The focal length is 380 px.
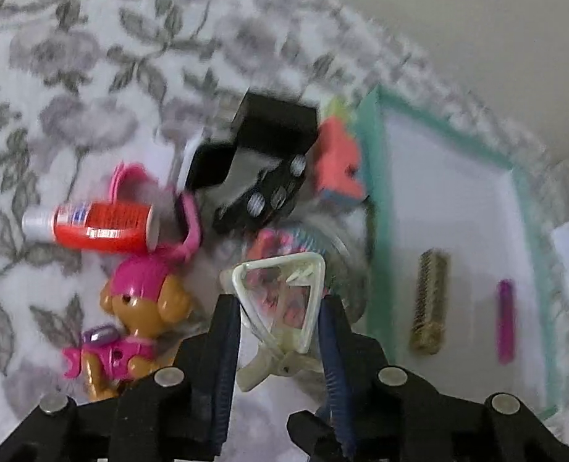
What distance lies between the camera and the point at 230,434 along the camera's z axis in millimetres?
186

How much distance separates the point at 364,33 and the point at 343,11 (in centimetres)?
4.2

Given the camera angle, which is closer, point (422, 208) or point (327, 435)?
point (327, 435)

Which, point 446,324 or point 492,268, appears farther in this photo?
point 492,268

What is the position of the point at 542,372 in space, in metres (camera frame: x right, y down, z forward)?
(0.268, 0.151, 0.308)

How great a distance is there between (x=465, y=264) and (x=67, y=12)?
41.7 centimetres

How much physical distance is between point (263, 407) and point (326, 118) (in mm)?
233

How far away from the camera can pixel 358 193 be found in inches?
10.68

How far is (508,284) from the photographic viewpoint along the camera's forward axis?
33.2 centimetres

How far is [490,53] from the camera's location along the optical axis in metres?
0.47

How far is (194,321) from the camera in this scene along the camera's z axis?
203mm

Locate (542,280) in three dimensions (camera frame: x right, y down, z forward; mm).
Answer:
(279, 57, 341)

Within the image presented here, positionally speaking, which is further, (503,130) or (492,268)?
(503,130)

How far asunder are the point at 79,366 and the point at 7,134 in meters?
0.15

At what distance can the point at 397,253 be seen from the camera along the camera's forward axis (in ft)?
0.95

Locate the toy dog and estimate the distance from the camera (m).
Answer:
(134, 329), 0.165 m

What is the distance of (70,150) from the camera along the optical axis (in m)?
0.20

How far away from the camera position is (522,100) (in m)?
0.53
